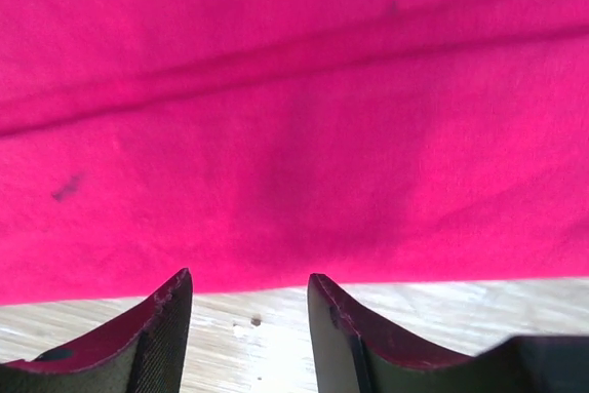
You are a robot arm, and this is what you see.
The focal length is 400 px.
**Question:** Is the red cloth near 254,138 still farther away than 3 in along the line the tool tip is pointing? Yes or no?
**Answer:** No.

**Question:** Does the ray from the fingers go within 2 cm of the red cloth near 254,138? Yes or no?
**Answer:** No.

